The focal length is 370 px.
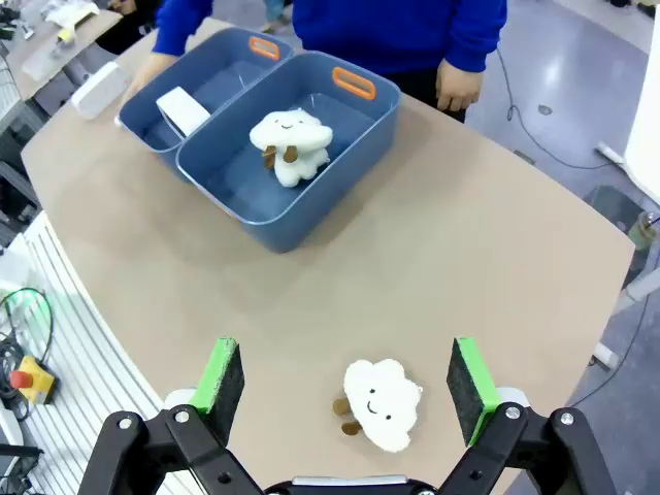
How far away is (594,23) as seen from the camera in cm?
201.1

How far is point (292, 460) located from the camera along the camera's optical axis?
1.259ft

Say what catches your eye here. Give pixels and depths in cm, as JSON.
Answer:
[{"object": "twin basket", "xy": [309, 217], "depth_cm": 45.9}, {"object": "cloud plush", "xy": [291, 142], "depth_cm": 45.3}]

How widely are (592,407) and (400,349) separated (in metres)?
1.161

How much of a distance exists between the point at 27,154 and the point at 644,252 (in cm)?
177.7

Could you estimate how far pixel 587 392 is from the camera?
3.530ft

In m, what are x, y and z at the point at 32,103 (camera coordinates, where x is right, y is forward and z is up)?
(-1.562, 1.387, 0.791)

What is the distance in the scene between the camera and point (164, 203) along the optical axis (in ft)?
1.817

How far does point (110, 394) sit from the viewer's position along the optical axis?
58.6 cm

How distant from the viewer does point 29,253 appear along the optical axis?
75.7cm

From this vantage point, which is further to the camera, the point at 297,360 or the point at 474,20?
the point at 474,20

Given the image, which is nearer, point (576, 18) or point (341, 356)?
point (341, 356)

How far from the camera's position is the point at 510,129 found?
1.605 m

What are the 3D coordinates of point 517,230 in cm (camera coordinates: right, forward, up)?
(25.2, 46.4, 3.3)

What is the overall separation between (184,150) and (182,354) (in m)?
0.274

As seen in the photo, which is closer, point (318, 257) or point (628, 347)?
point (318, 257)

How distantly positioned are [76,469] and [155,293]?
44.6cm

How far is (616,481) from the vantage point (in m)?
0.905
